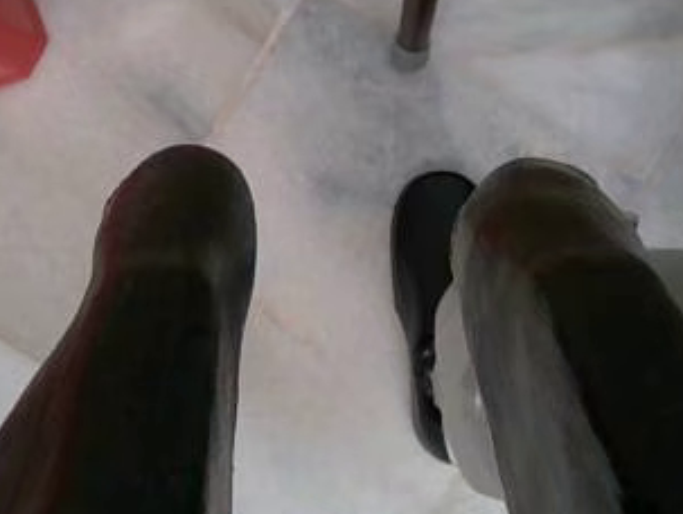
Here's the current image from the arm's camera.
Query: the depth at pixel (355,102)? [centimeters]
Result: 64.0 cm
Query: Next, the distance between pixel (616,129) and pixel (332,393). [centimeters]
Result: 27.1 cm
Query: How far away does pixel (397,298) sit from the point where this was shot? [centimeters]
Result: 64.8 cm
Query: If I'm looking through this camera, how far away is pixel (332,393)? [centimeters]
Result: 65.7 cm
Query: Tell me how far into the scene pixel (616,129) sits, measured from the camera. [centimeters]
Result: 63.8 cm
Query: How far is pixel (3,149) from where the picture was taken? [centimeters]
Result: 65.0 cm
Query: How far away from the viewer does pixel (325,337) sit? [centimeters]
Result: 65.4 cm
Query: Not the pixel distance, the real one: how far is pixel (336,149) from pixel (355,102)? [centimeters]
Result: 3.6 cm
